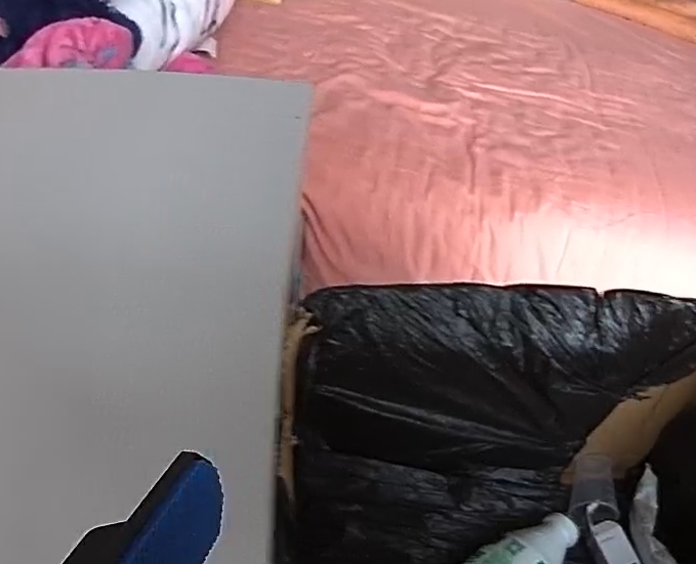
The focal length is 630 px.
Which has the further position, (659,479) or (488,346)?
(659,479)

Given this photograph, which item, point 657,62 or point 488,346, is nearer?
point 488,346

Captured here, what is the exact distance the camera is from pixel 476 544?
18.50 inches

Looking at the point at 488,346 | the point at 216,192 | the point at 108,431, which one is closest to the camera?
the point at 108,431

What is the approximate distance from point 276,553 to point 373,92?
0.834 m

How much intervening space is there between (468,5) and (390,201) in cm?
72.0

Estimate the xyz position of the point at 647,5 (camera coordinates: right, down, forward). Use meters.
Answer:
(0.734, -0.726, 1.382)

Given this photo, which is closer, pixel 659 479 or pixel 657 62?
pixel 659 479

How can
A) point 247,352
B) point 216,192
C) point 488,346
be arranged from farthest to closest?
point 488,346
point 216,192
point 247,352

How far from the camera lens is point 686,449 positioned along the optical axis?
0.447 m

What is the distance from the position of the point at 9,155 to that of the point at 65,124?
36 mm

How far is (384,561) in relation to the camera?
441 mm

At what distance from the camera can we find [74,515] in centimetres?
17.6

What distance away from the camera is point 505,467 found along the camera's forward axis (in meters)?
0.504

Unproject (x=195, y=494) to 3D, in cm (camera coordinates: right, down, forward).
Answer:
(-2.7, 3.6, 10.3)

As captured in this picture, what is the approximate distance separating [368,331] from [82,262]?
0.625ft

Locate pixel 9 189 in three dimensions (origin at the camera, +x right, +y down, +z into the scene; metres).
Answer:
(-0.166, -0.044, 0.274)

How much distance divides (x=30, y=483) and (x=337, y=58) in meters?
0.923

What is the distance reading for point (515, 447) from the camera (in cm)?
48.3

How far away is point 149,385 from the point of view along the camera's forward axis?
0.213 metres

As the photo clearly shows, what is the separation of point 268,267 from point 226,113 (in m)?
0.120

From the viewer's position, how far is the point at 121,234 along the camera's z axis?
26.1 cm

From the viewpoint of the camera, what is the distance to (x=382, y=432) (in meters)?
0.451
